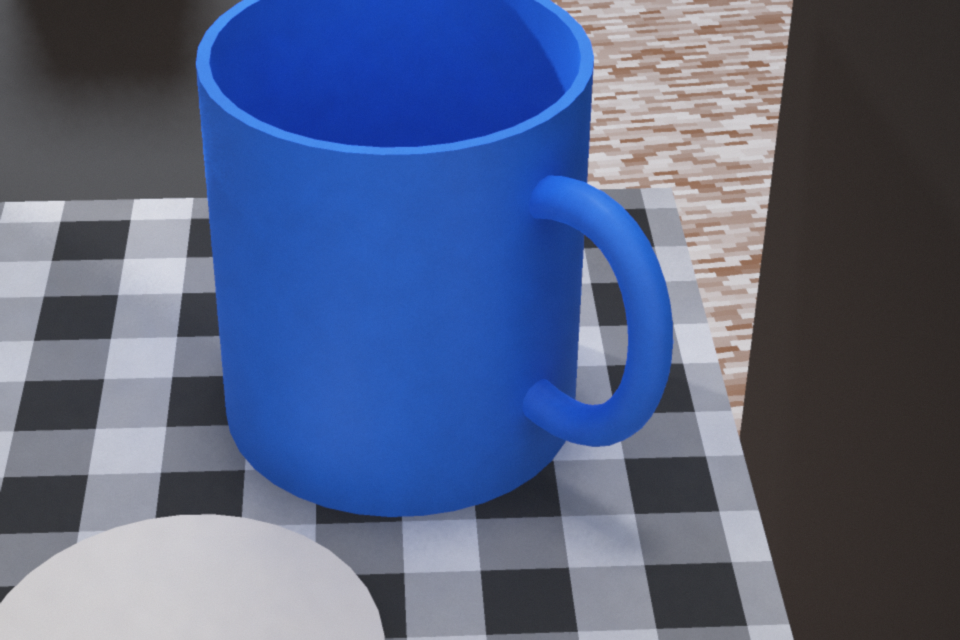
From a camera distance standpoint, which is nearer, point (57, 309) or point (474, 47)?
point (474, 47)

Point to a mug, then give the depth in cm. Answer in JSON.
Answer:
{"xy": [412, 255], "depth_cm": 40.6}

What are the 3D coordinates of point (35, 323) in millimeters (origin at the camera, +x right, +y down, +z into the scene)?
(-122, 1, 513)

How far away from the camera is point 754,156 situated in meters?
2.112

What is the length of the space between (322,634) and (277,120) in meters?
0.134

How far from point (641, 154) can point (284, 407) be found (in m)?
1.699

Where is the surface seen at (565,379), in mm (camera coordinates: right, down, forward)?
(21, 15, 460)

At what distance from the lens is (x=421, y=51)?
474mm

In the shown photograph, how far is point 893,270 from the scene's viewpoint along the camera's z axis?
102.5 centimetres

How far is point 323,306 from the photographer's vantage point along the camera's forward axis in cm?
41.7

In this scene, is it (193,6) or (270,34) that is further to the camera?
(193,6)

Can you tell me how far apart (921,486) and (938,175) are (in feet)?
0.579

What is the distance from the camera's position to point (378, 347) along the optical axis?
1.380ft

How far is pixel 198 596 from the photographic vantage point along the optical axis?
42.2cm

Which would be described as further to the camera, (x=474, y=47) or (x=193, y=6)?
(x=193, y=6)

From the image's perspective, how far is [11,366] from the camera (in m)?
0.497

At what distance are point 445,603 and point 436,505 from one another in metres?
0.031

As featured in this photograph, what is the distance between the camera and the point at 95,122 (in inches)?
23.72
